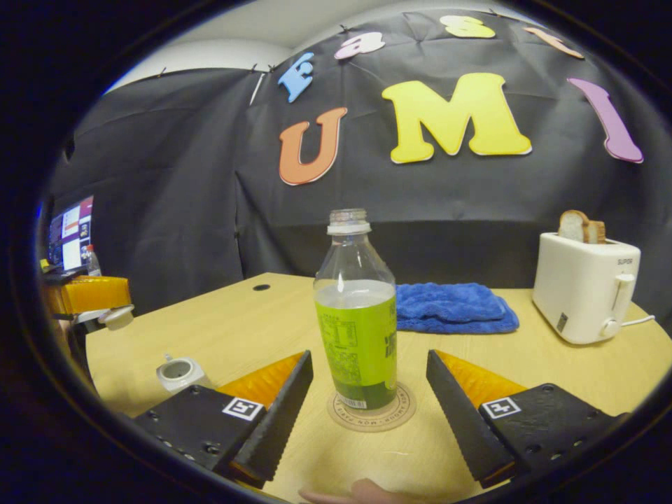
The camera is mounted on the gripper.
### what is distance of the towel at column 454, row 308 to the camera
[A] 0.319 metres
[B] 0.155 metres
A

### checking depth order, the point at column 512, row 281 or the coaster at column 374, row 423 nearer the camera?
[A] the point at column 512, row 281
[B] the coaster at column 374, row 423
B

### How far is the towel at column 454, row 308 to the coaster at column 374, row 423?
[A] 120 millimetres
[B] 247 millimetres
B

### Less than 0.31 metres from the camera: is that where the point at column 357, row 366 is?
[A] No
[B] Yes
B

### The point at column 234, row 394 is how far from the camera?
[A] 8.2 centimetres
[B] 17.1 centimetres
A

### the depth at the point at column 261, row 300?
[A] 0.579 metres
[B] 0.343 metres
A

